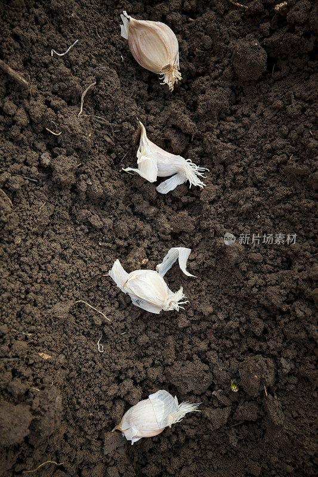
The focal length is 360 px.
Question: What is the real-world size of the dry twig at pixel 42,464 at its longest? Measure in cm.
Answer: Approximately 1.9 cm.

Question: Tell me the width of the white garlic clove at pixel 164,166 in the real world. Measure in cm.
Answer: Approximately 2.1 cm.

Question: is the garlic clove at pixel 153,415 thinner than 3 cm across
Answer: Yes.

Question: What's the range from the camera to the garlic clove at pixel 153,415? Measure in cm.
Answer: Approximately 17.2 cm.

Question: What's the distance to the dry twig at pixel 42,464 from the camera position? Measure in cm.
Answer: Approximately 15.8 cm.

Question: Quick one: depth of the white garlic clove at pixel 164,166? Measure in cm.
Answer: Approximately 18.9 cm.

